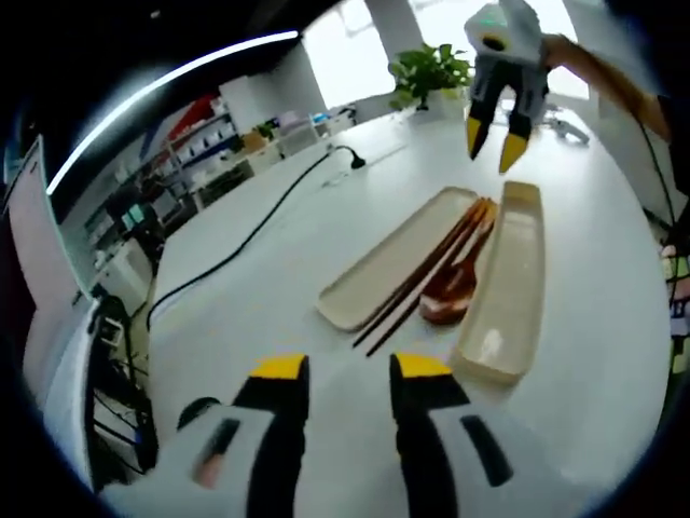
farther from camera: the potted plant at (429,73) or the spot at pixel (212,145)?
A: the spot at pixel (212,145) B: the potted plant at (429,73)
A
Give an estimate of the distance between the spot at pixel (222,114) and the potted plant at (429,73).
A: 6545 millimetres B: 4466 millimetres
B
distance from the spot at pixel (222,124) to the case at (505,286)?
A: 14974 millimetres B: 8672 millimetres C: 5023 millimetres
C
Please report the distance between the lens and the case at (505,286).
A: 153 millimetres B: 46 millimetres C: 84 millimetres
A
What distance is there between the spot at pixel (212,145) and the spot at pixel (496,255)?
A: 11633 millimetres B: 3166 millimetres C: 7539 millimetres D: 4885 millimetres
D
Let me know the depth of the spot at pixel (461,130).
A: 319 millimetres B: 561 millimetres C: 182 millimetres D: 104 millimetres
B
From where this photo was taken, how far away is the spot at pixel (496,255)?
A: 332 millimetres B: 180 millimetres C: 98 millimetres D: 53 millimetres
B
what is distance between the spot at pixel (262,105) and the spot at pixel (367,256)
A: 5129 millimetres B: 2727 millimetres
A
